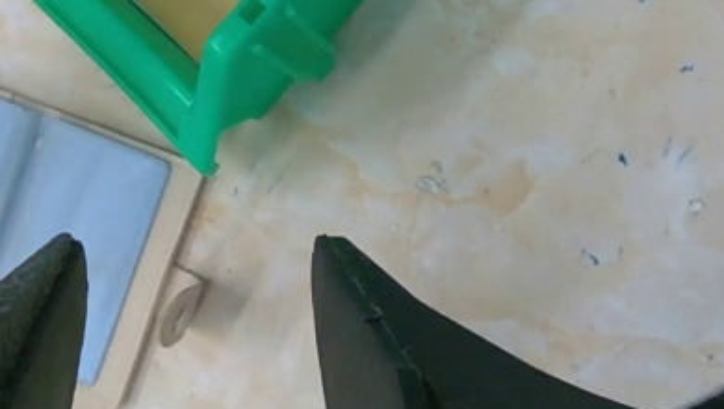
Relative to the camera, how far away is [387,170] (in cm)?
29.9

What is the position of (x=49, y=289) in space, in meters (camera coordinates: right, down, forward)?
(-0.044, 0.012, 0.108)

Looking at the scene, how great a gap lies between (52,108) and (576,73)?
215 millimetres

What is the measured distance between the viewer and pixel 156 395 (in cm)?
31.4

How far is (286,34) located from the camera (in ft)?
0.818

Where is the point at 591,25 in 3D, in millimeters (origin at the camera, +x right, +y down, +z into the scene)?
(77, -62, 287)

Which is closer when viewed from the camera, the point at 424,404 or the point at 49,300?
the point at 424,404

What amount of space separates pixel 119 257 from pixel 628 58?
201mm

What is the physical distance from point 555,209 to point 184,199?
5.42 inches

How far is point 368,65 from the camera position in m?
0.304

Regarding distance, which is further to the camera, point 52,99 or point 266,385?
point 52,99

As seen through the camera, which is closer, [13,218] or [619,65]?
[619,65]

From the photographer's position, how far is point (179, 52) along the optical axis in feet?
0.981

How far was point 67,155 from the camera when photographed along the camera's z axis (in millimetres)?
324

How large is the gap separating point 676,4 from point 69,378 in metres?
0.236

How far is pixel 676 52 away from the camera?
11.05 inches

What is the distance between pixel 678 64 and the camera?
0.919ft

